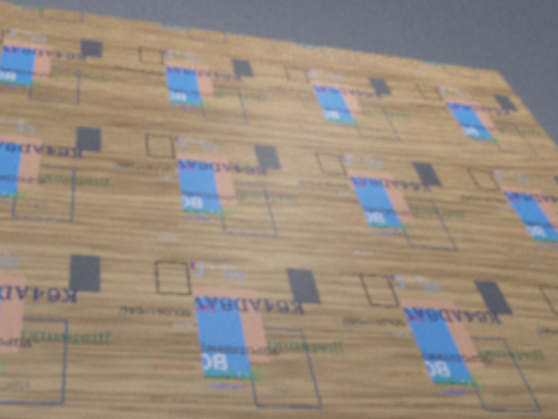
Prompt: So how far away from us is the surface at column 388, row 220 in this picture?
a. 67.0 cm b. 39.4 cm c. 193.8 cm d. 113.9 cm
Response: a. 67.0 cm

Prompt: Tell me if the surface at column 375, row 395 is beyond 90 cm from the camera.
a. No b. Yes
Response: a. No

Prompt: Give me the depth of the surface at column 193, row 18.
a. 240.7 cm b. 443.5 cm
Response: a. 240.7 cm

Prompt: I'm wondering how far the surface at column 375, row 395 is from the surface at column 388, row 220.
a. 98.6 cm b. 21.1 cm c. 59.0 cm d. 35.3 cm
Response: b. 21.1 cm

